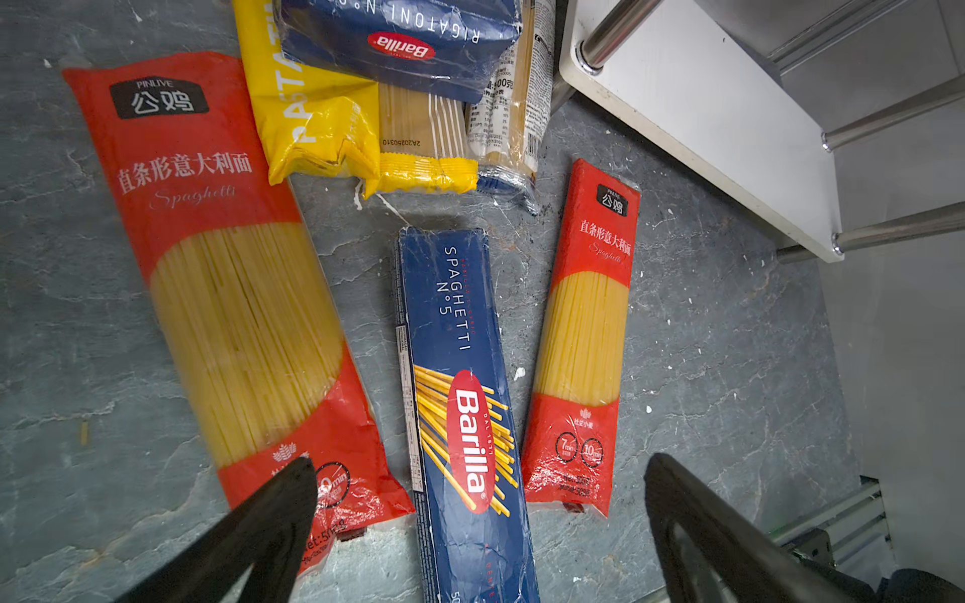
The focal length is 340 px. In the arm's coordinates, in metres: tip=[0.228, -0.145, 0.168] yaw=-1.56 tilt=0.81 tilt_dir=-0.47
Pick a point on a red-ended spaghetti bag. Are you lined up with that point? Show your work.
Red-ended spaghetti bag: at (216, 229)
Spot straight below the gripper: (378, 417)
Error right in the picture ≈ -0.098 m
Error up in the picture ≈ 0.099 m
Picture right, in the arm's axes = (cos(yaw), sin(yaw)) = (cos(-1.56), sin(-1.56)) = (0.011, -1.000)
Picture up, in the arm's axes = (-sin(yaw), cos(yaw)) = (1.000, 0.011)
Move = error right × picture right + error up × picture up = -0.098 × (0.011, -1.000) + 0.099 × (1.000, 0.011) = (0.098, 0.099) m
Target = tip + move = (0.228, -0.145) + (0.098, 0.099) = (0.326, -0.046) m
Length of the move = √(0.098² + 0.099²) = 0.139 m
Lined up (within 0.02 m)? 0.139 ≥ 0.02, so no
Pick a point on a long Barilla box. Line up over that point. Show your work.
Long Barilla box: at (464, 442)
Spot straight below the gripper: (378, 417)
Error right in the picture ≈ 0.048 m
Error up in the picture ≈ -0.014 m
Picture right, in the arm's axes = (cos(yaw), sin(yaw)) = (cos(-1.56), sin(-1.56)) = (0.011, -1.000)
Picture up, in the arm's axes = (-sin(yaw), cos(yaw)) = (1.000, 0.011)
Move = error right × picture right + error up × picture up = 0.048 × (0.011, -1.000) + (-0.014) × (1.000, 0.011) = (-0.013, -0.048) m
Target = tip + move = (0.228, -0.145) + (-0.013, -0.048) = (0.215, -0.193) m
Length of the move = √((-0.013)² + (-0.048)²) = 0.050 m
Lined up before moving (within 0.02 m)? 0.050 ≥ 0.02, so no
